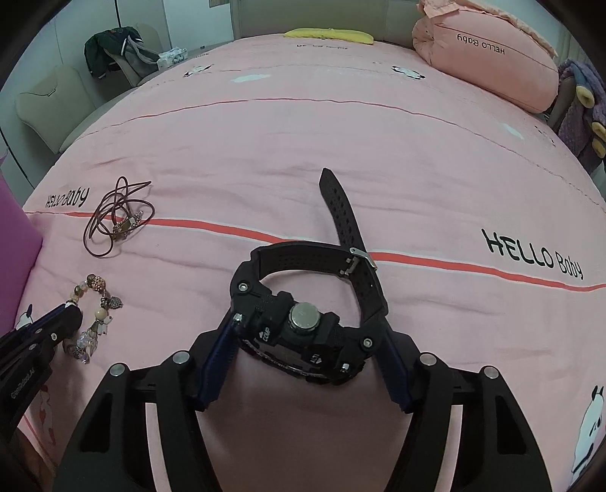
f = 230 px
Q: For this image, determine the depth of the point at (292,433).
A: ~0.083 m.
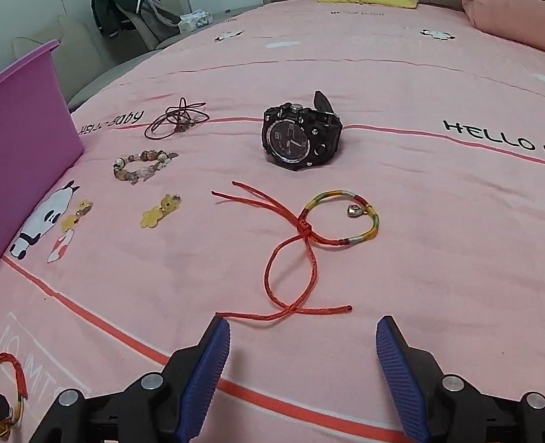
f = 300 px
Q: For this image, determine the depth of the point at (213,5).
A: ~1.718 m.
